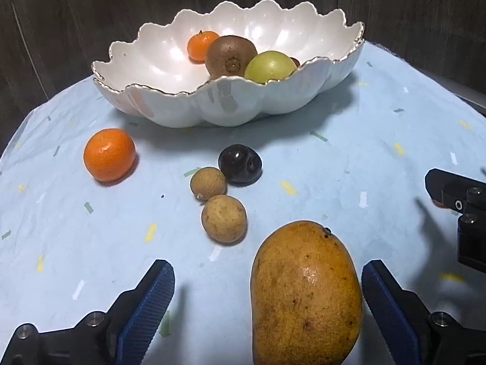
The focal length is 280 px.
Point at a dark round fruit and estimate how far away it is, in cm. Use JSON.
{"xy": [239, 161], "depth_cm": 17.5}
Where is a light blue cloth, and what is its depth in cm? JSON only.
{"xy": [59, 243], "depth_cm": 15.9}
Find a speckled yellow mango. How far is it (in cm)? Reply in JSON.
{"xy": [307, 310], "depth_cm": 9.6}
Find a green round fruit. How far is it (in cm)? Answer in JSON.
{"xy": [267, 66], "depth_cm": 21.1}
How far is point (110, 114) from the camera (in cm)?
27.6
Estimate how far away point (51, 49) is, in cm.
35.8
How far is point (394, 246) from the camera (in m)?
0.143
